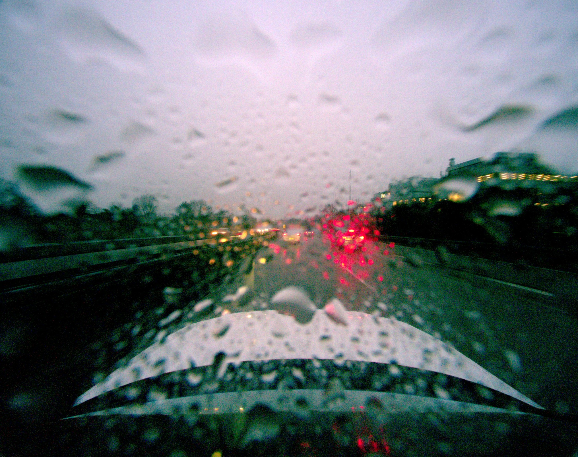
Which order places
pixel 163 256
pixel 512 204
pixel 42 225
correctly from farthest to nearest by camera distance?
pixel 42 225 → pixel 512 204 → pixel 163 256

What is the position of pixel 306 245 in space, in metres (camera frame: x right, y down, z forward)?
(1.26, 1.71, 20.50)

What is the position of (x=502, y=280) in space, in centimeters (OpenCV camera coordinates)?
(596, 149, 615)

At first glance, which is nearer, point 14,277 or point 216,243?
point 14,277

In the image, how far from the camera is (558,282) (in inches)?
230

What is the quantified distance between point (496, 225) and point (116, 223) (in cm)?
4921

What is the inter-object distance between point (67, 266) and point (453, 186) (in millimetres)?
24680

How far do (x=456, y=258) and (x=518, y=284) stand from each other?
541cm

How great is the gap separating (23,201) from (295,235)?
223 feet

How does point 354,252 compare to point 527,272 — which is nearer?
point 527,272

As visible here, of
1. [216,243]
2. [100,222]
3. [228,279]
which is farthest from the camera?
[100,222]

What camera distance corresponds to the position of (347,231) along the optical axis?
47.0 feet

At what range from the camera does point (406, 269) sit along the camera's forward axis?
7546 mm

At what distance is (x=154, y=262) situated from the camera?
502 centimetres

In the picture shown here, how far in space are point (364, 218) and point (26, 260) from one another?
45.6ft

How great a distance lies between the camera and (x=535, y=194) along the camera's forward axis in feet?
43.7

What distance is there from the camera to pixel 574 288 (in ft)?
17.3

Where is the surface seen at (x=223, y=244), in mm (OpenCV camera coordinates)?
(-3661, 880, 11398)

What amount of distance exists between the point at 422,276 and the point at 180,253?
24.7 feet

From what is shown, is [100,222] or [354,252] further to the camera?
[100,222]

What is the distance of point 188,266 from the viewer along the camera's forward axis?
7866mm

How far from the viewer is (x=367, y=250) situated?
14.0m

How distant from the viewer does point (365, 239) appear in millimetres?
14204
